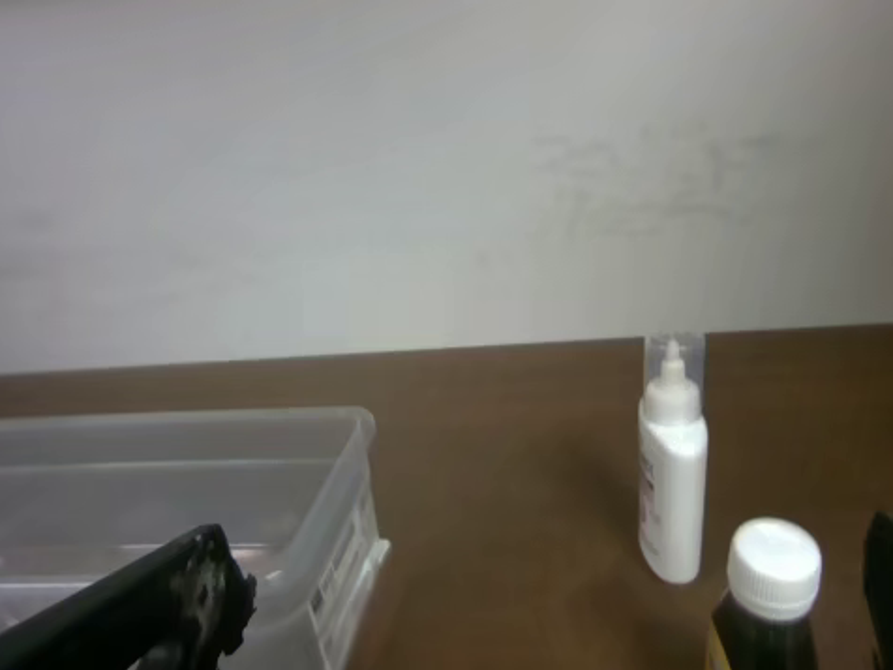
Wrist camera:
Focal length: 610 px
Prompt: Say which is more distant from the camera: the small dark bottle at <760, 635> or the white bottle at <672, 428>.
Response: It would be the white bottle.

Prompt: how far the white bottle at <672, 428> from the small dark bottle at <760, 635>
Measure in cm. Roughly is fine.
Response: About 11 cm apart.

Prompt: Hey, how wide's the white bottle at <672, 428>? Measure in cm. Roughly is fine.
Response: I'd say 3 cm.

